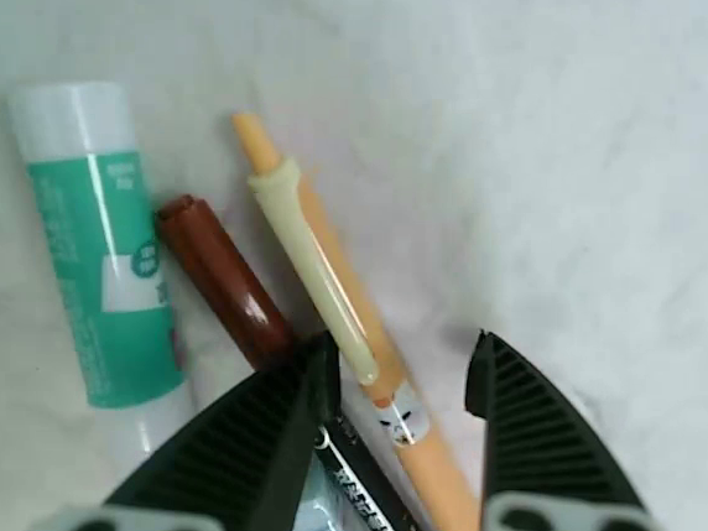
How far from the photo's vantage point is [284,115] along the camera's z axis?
122 mm

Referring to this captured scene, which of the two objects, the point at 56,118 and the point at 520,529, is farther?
the point at 56,118

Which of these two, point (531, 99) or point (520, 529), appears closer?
point (520, 529)

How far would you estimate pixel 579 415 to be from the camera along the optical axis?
102mm

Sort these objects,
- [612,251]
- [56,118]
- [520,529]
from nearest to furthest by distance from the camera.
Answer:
[520,529]
[56,118]
[612,251]

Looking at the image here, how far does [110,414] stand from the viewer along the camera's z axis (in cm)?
12.1

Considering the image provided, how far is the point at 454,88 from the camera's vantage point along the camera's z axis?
12.1 centimetres

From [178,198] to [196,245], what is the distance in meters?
0.013

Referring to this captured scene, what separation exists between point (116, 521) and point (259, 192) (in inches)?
2.65

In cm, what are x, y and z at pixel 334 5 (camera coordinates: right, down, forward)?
(-0.4, -5.4, 11.7)

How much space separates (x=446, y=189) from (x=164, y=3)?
0.232 ft

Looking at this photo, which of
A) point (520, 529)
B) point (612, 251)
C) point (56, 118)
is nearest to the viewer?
point (520, 529)

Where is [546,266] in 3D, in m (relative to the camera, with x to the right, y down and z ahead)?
(0.046, 0.000, 0.132)

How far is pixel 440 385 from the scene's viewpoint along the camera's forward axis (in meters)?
0.140

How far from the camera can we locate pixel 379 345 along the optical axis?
0.426 ft

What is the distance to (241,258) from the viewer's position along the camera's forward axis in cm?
12.6

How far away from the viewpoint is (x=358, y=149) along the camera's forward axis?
0.124 m

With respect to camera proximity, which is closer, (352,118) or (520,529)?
(520,529)

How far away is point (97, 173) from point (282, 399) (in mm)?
56

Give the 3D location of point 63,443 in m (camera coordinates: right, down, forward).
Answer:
(-0.073, 0.045, 0.141)

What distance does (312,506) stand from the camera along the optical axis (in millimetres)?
127

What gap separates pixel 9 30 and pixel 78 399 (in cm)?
8.4
